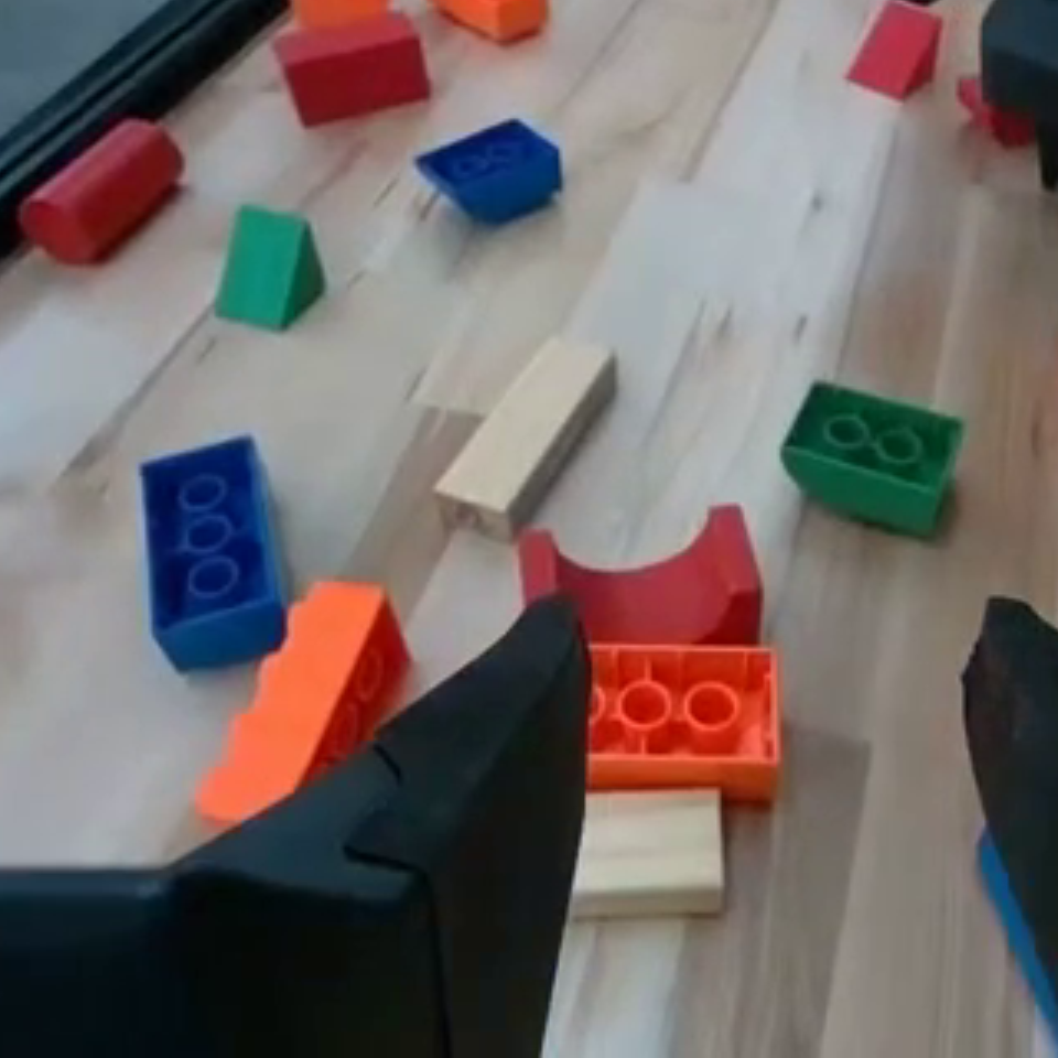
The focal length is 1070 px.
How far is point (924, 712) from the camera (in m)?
0.277
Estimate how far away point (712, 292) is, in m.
0.395
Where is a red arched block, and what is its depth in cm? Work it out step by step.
Pixel: (639, 583)
Edges: (520, 575), (758, 575)
Size in the image = 758 - 520 = 238 px
Physical size: about 6.0 cm
Distance from the camera = focal length * physical size / size in the image = 1070 * 6.0 / 238 = 27.0 cm
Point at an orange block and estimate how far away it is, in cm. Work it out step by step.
Pixel: (682, 719)
Edges: (683, 786), (687, 644)
Size in the image = sqrt((687 - 683)^2 + (786 - 644)^2) = 142 px
Physical size: about 3.5 cm
Distance from the camera = focal length * physical size / size in the image = 1070 * 3.5 / 142 = 26.4 cm
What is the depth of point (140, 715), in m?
0.279
